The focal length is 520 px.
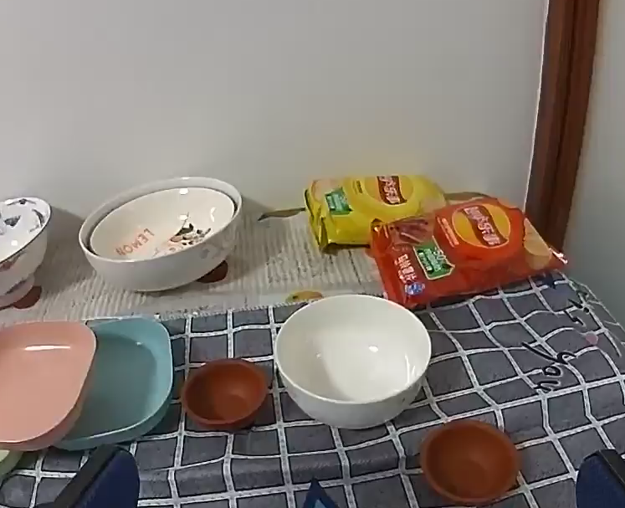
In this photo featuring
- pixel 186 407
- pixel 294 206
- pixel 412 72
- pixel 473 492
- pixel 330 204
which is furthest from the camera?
pixel 294 206

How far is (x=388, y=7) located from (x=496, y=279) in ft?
1.180

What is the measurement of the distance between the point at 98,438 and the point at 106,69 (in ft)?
1.438

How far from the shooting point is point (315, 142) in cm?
67.0

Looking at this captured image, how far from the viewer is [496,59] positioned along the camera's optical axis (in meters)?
0.636

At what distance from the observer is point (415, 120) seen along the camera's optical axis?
0.671 m

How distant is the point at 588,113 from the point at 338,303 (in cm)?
46.3

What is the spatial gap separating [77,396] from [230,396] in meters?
0.130

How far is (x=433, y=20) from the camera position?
0.603 metres

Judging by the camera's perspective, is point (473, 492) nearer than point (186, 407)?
Yes

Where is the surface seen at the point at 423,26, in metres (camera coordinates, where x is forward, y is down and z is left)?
(0.606, -0.294, -0.136)

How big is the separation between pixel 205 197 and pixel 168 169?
7.0cm

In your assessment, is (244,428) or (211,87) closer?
(244,428)

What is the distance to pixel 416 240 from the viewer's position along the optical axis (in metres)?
0.507

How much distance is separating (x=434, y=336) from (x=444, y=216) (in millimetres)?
136

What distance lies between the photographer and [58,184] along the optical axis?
63.8 centimetres

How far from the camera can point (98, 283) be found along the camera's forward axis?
0.588 m

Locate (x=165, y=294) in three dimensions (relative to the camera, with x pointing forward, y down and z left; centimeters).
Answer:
(55.7, 4.2, 16.4)

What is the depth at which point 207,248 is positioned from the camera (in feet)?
1.716

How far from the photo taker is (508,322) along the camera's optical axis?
0.482m

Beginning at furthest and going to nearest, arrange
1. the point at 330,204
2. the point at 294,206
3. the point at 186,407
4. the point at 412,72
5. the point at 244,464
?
the point at 294,206
the point at 412,72
the point at 330,204
the point at 186,407
the point at 244,464

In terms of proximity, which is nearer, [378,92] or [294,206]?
[378,92]

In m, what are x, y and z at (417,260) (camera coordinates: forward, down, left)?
(0.492, 0.006, -0.101)
